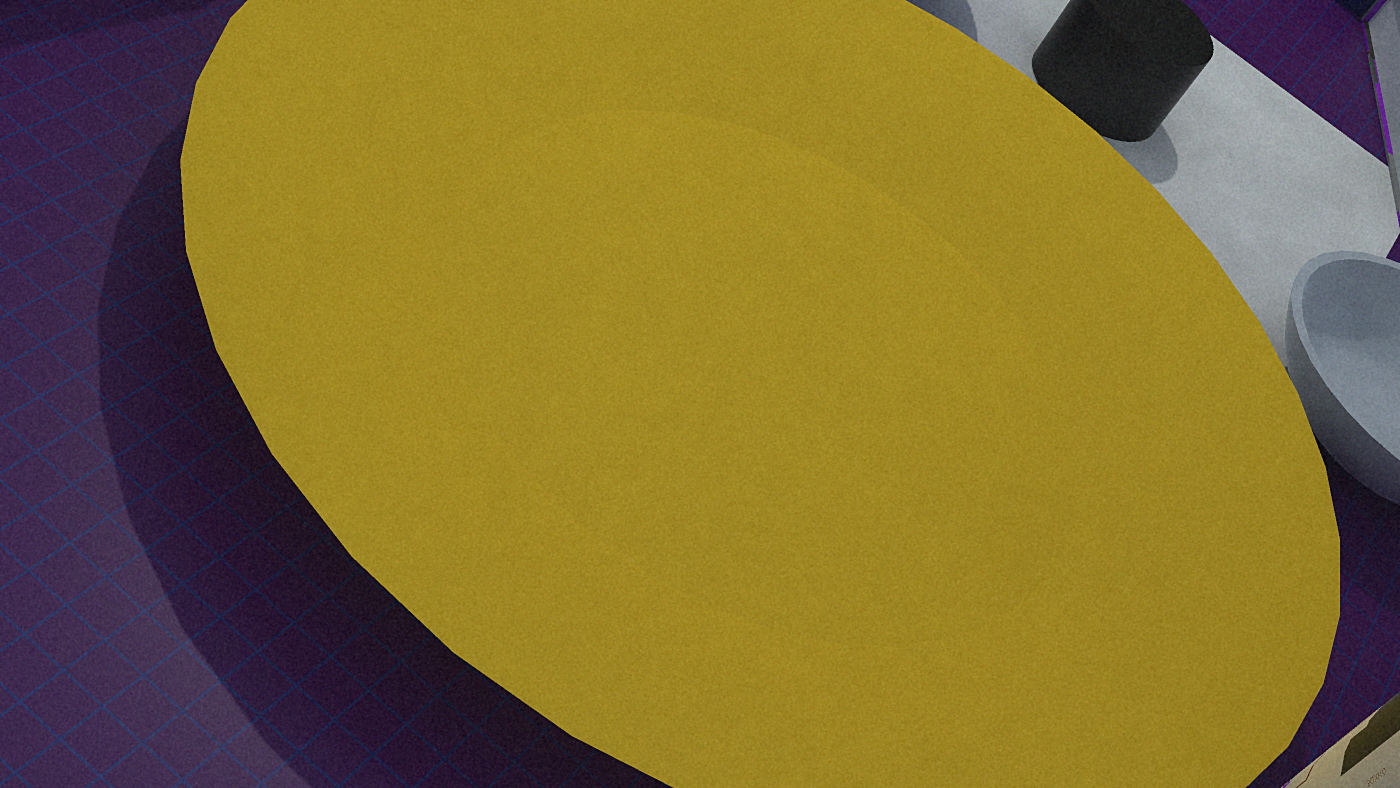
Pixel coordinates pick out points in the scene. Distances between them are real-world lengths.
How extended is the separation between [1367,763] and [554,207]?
0.20 m

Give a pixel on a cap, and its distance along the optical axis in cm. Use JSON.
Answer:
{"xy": [1122, 62], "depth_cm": 50.2}

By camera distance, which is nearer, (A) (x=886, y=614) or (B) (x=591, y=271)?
(A) (x=886, y=614)

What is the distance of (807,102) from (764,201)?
40 millimetres

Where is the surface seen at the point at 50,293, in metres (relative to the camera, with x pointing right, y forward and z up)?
(-0.116, 0.329, 0.018)

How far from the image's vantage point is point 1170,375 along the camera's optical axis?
431mm

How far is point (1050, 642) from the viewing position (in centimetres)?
36.4

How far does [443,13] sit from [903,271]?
0.397 ft

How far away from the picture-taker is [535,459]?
1.131 feet

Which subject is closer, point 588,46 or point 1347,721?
point 1347,721

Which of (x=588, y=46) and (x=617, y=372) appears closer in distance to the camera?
(x=617, y=372)

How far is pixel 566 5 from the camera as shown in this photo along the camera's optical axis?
0.43 m

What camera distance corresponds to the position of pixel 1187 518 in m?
0.40

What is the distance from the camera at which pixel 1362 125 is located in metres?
0.59

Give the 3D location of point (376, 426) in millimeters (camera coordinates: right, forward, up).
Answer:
(-57, 321, -6)

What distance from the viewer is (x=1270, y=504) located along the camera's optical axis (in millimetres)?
405

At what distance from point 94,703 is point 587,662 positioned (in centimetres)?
7.7

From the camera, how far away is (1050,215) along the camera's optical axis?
0.46 meters
